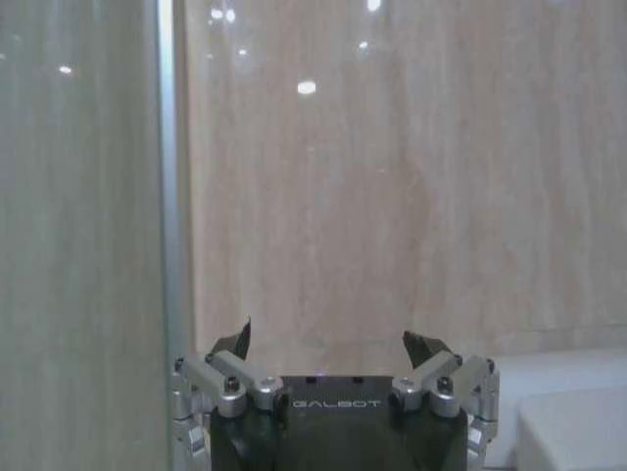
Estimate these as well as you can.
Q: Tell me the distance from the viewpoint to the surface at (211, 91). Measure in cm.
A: 55 centimeters
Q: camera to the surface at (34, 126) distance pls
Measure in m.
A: 0.54 meters
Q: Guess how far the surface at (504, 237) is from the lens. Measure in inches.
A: 20 inches
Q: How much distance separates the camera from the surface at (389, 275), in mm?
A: 511 millimeters
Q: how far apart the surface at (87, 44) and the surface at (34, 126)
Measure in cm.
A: 14 centimeters
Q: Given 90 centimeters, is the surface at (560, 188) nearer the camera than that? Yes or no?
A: yes
